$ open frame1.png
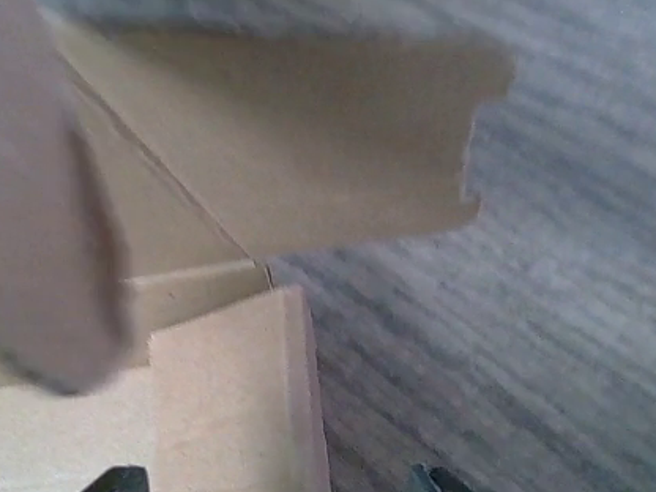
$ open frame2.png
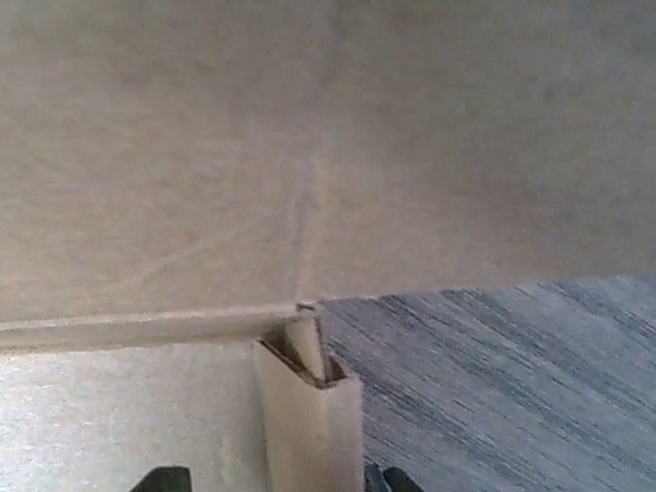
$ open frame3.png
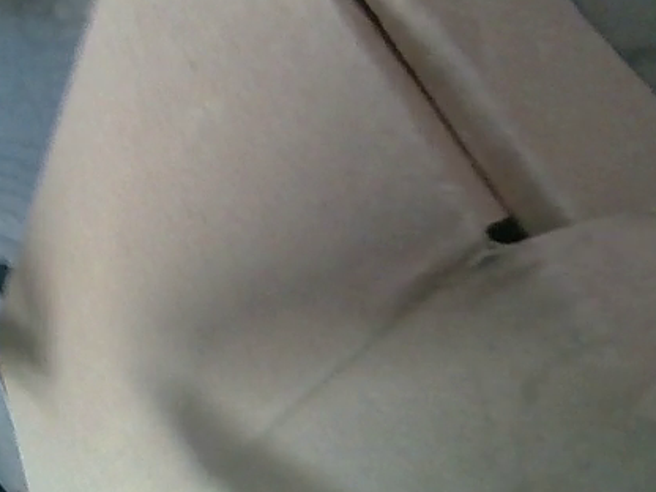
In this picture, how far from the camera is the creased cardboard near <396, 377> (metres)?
About 0.071 m.

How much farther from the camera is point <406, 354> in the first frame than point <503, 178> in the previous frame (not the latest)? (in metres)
0.052 m.

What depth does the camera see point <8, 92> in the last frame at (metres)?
About 0.301 m.

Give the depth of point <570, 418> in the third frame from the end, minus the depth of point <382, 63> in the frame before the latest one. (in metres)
0.042 m.

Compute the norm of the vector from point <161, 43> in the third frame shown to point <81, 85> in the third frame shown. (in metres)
About 0.035 m.

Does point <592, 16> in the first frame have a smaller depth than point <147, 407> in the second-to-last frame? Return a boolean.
False

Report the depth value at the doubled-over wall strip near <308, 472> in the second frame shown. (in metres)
About 0.091 m.

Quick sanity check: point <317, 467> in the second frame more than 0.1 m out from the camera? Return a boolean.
False

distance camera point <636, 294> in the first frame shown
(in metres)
About 0.176 m.

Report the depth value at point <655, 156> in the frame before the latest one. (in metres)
About 0.130 m.

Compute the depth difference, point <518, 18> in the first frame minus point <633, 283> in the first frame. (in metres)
About 0.039 m.

